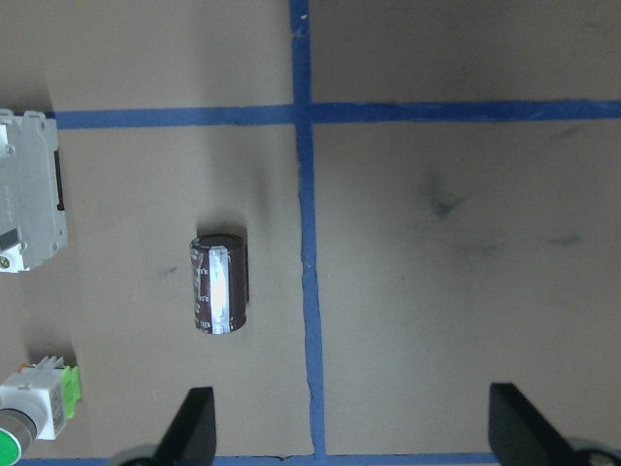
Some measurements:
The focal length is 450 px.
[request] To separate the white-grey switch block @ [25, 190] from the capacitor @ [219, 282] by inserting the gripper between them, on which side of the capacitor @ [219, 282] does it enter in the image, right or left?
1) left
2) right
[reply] 1) left
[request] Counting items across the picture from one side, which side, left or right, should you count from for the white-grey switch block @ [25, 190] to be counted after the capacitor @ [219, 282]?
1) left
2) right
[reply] 2) right
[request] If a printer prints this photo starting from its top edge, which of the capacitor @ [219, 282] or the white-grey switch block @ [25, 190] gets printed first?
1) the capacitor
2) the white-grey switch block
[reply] 2) the white-grey switch block
